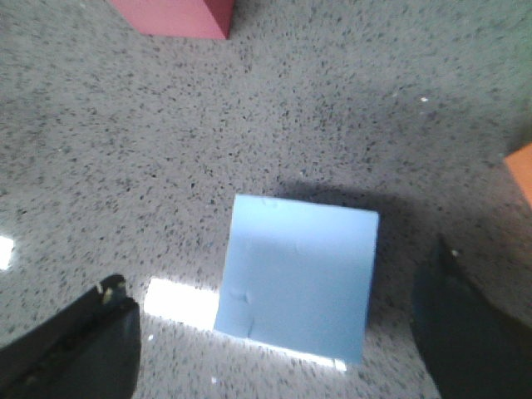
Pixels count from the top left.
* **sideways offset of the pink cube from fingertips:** left by 0.044 m
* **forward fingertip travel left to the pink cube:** 0.158 m
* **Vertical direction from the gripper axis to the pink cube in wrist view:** up
